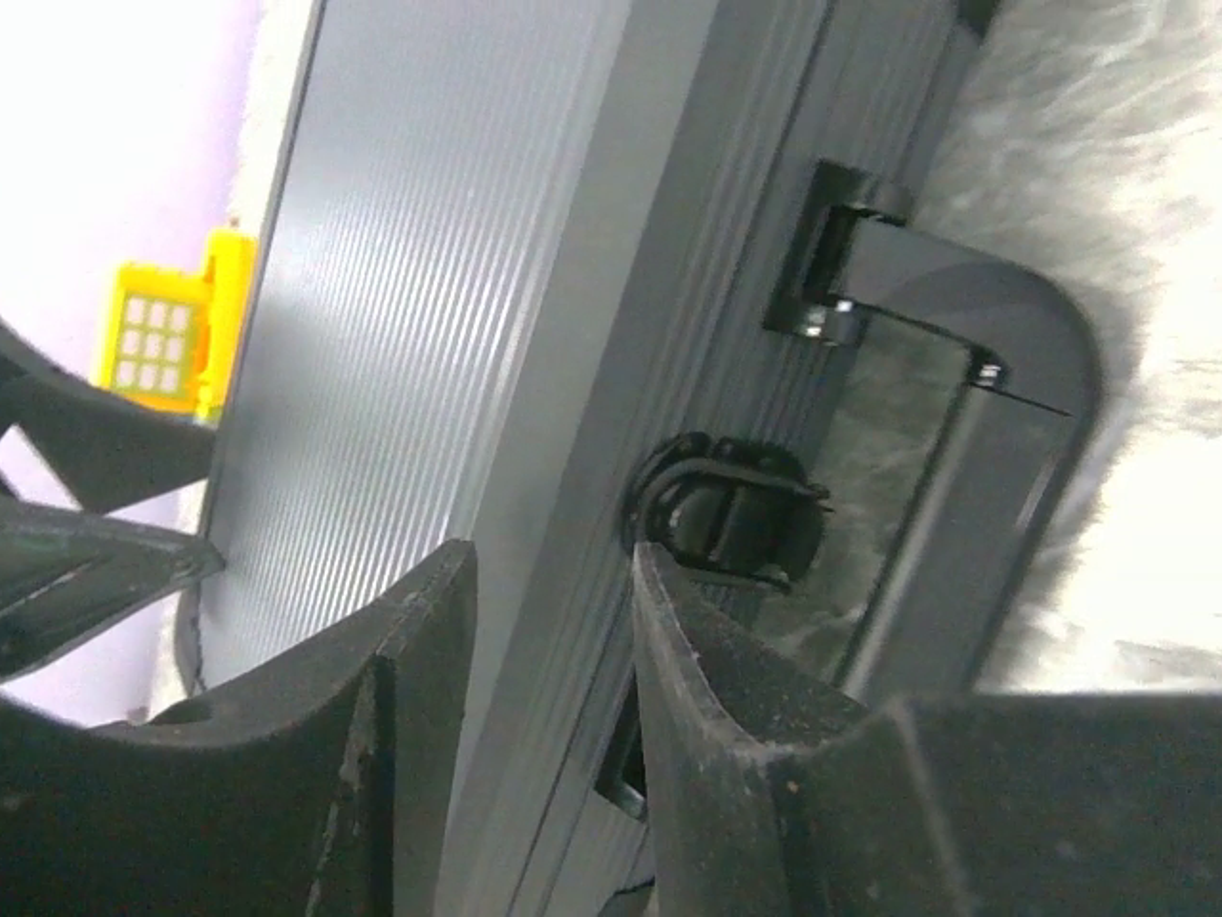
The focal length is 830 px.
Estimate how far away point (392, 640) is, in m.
0.096
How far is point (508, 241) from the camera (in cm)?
17.5
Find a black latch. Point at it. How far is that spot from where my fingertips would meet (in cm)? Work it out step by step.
Where the fingertips would meet: at (549, 559), depth ≈ 14.9 cm
Black latch: at (726, 505), depth ≈ 18.1 cm
Ahead = object depth - fingertip depth = 18.1 - 14.9 = 3.2 cm
Right of the fingertips ≈ 3.7 cm
Down from the fingertips ≈ -0.8 cm
Straight-line distance = √(ahead² + right² + down²) = √(3.2² + 3.7² + (-0.8)²) = 5.0 cm
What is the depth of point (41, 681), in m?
0.736
